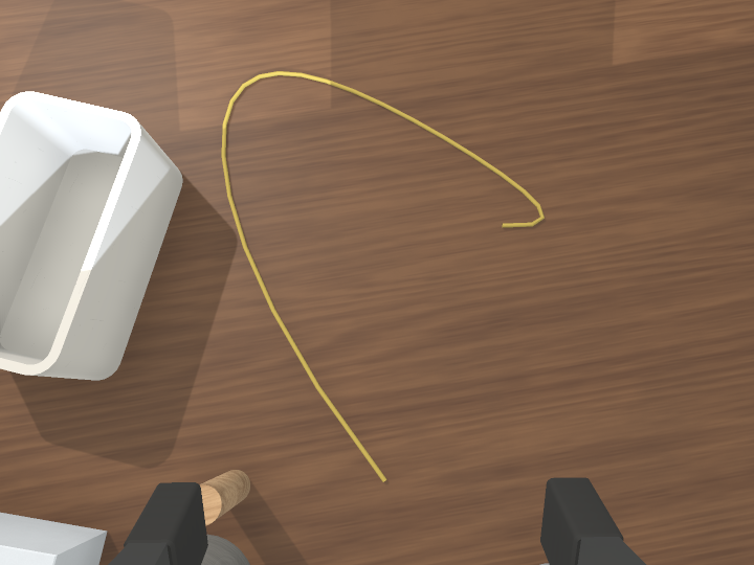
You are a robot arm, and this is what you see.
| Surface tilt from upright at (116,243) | 0 degrees |
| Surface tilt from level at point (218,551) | 90 degrees |
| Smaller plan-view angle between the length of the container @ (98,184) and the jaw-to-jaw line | 76 degrees |
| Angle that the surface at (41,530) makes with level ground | 90 degrees |
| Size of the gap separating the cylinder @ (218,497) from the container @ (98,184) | 4.6 in |
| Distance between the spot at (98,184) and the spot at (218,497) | 10.8 in |
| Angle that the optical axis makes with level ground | 77 degrees |
